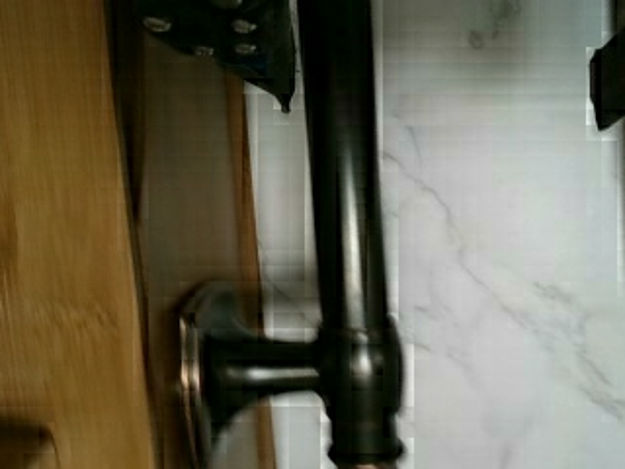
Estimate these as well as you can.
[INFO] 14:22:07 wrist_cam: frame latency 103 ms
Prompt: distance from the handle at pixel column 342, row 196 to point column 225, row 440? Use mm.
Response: 81 millimeters

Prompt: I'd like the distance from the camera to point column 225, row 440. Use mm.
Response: 182 millimeters

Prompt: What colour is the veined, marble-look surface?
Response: It is white with grey veins.

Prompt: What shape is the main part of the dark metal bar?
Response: A long, straight cylinder

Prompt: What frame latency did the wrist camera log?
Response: 103 ms

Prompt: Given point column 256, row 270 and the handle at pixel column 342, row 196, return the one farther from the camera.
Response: Point column 256, row 270

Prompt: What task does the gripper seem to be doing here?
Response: It seems to be reaching for a dark bar handle, perhaps to pull it.

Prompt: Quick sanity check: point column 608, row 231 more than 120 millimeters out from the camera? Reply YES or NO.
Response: YES

